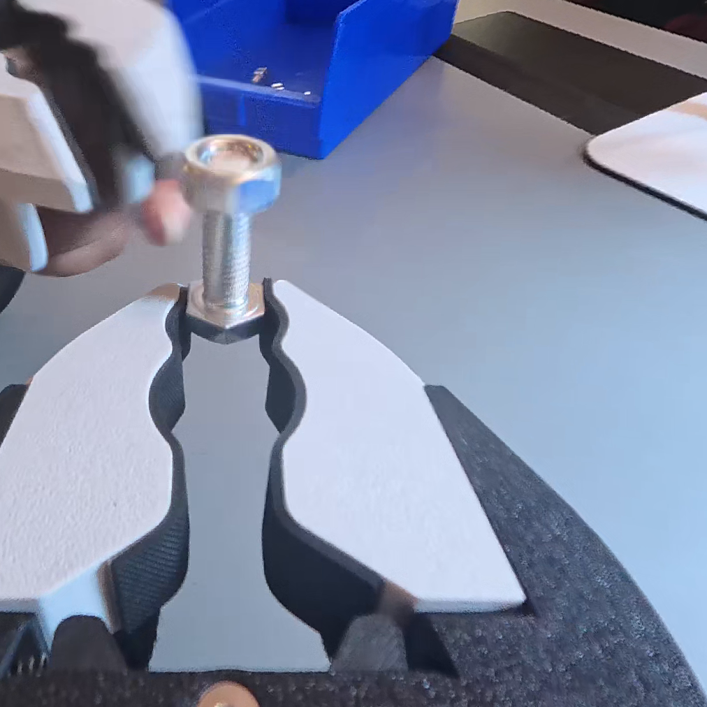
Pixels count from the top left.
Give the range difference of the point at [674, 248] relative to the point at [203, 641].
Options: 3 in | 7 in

7 in

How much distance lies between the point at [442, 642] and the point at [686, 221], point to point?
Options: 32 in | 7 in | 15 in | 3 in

15 in

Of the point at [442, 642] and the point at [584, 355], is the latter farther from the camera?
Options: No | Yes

Yes

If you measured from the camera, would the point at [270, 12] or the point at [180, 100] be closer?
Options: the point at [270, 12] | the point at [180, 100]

the point at [180, 100]

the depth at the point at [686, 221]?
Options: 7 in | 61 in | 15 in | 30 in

15 in

